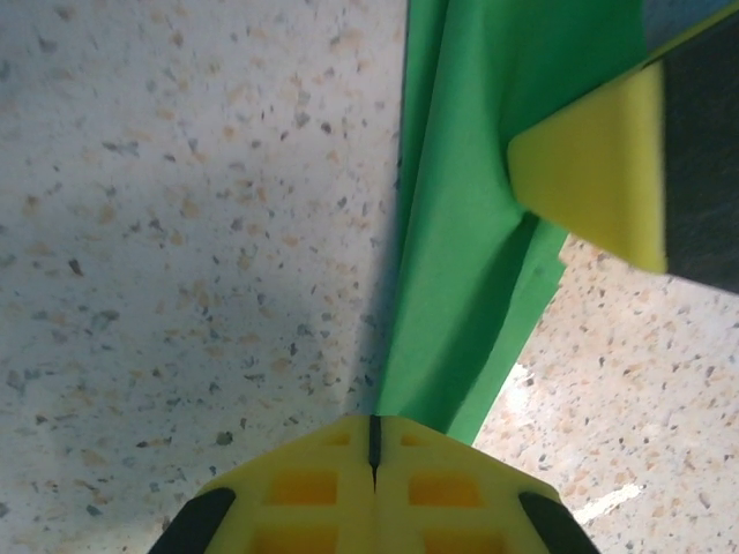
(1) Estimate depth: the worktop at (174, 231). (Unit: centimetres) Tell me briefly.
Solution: It's roughly 9.5 centimetres from the lens.
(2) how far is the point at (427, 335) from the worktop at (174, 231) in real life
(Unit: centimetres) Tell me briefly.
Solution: About 6.1 centimetres apart.
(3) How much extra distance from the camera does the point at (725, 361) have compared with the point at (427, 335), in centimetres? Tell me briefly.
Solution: By about 2.4 centimetres.
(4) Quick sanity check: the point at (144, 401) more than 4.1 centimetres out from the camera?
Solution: Yes
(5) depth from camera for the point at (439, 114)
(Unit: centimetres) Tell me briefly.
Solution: Somewhere near 10.2 centimetres.
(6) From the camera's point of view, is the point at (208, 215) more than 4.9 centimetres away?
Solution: Yes
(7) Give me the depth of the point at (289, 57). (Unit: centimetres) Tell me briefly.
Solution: Roughly 9.6 centimetres from the viewpoint.
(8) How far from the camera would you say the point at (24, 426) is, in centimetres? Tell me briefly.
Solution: The depth is 9.2 centimetres.
